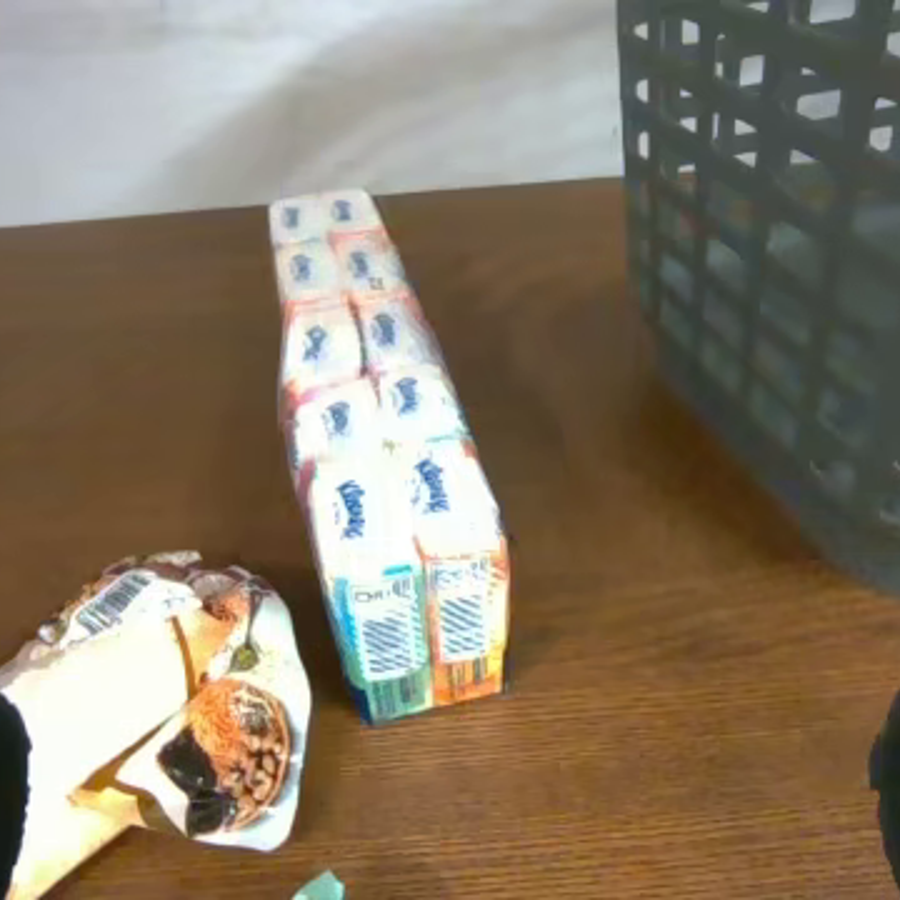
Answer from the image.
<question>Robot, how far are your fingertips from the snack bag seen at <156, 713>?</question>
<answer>Right now, the snack bag seen at <156, 713> is 176mm from the gripper tips.</answer>
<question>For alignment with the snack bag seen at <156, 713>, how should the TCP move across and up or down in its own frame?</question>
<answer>The in-plane displacement from the gripper axis to the snack bag seen at <156, 713> amounts to 95mm left and 101mm down.</answer>
